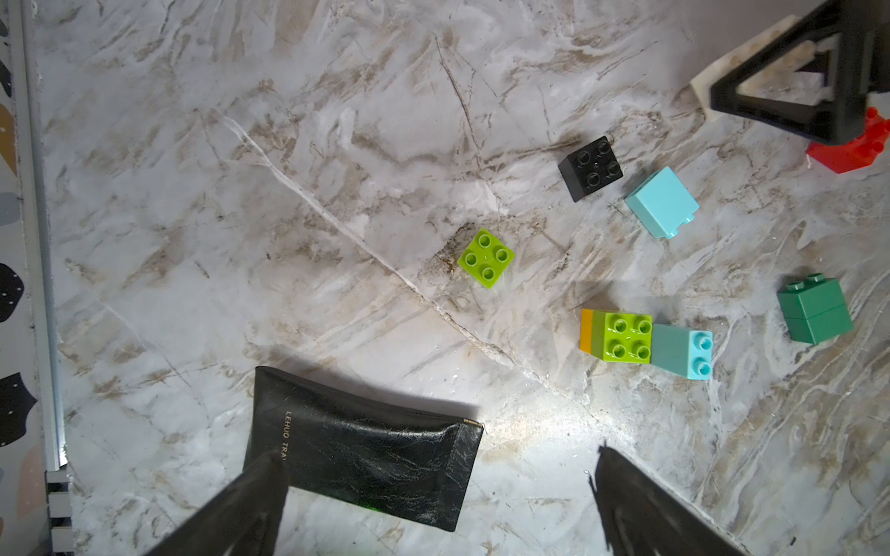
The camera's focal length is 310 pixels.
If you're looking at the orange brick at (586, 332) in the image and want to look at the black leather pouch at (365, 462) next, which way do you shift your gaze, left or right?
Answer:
left
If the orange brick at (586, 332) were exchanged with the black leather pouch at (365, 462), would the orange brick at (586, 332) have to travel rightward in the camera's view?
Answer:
no
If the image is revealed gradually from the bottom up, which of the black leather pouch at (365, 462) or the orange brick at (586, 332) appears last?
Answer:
the orange brick
